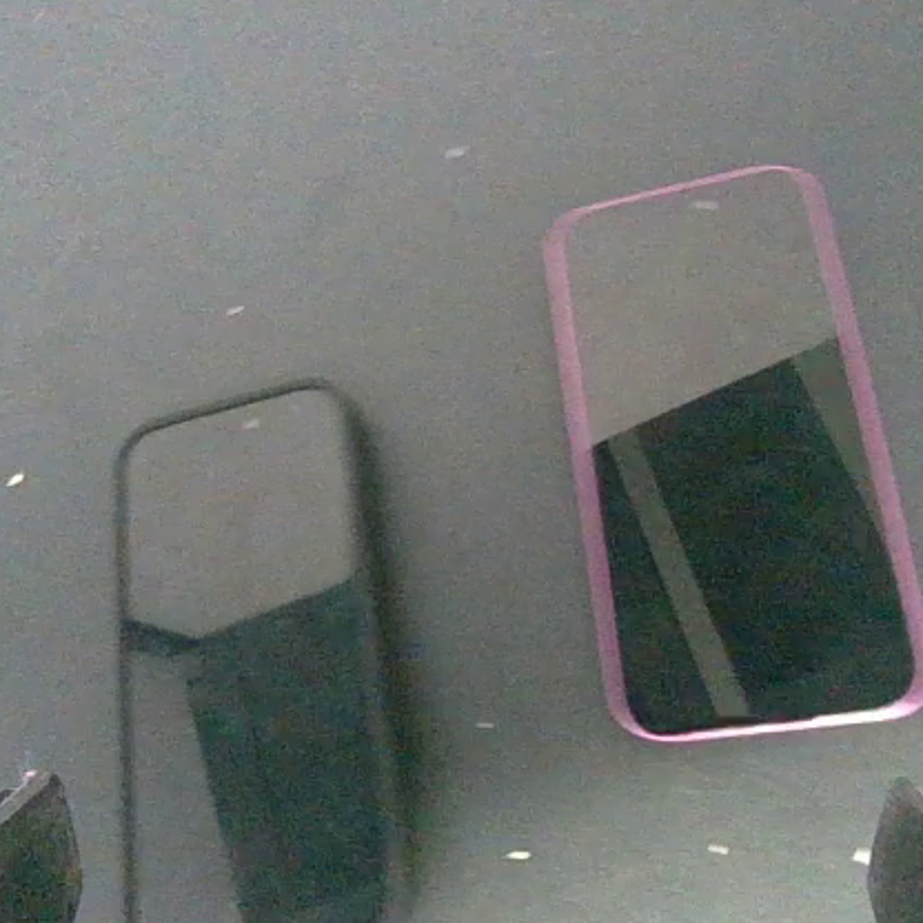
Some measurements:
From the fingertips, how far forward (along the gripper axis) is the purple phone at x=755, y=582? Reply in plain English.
The approach-axis offset between the TCP and the purple phone at x=755, y=582 is 11.6 cm.
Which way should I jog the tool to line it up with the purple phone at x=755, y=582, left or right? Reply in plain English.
For alignment with the purple phone at x=755, y=582, the direction of travel is right.
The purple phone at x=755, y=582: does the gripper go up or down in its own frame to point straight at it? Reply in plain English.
In the gripper's frame, pointing straight at the purple phone at x=755, y=582 requires the gripper to move down.
